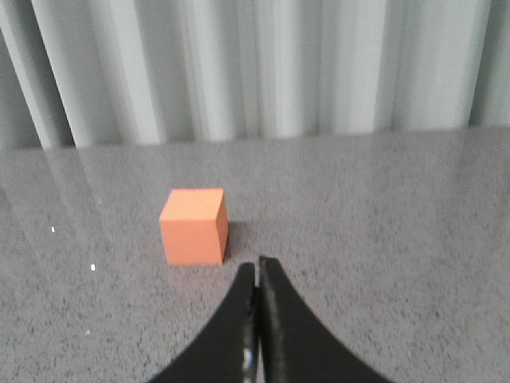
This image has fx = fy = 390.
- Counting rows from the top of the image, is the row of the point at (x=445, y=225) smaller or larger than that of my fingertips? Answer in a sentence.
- The row number is smaller for the point at (x=445, y=225).
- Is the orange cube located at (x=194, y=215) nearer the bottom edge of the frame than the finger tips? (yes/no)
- No.
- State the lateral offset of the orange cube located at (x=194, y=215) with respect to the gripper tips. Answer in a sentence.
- To line the gripper up with the orange cube located at (x=194, y=215), it needs to move 0.066 metres left.
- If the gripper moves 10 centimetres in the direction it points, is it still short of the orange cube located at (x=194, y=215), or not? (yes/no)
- yes
